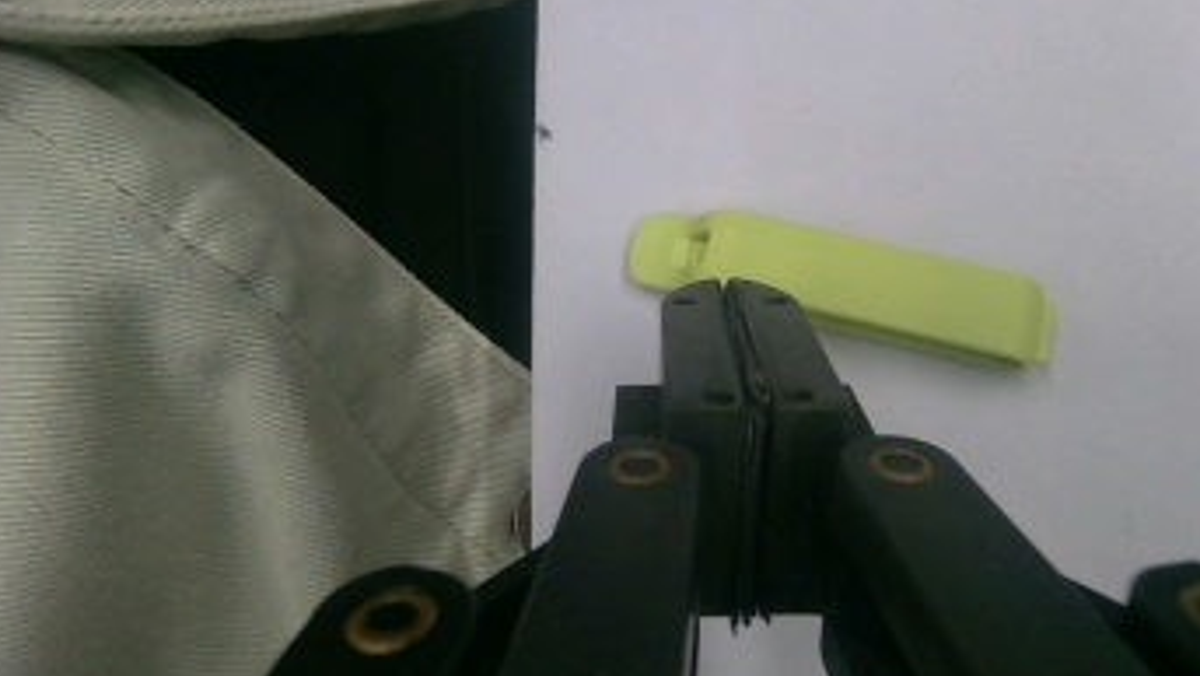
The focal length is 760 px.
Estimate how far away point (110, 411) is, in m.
0.117
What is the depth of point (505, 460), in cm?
17.1
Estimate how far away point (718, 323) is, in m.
0.090
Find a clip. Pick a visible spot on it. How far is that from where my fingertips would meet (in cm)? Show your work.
Where the fingertips would meet: at (716, 338), depth: about 11.2 cm
Clip: at (844, 292), depth: about 12.0 cm
Ahead = object depth - fingertip depth = 12.0 - 11.2 = 0.8 cm
Right of the fingertips: about 2.1 cm
Down from the fingertips: about -0.7 cm
Total distance = sqrt(ahead^2 + right^2 + down^2) = sqrt(0.8^2 + 2.1^2 + (-0.7)^2) = 2.4 cm
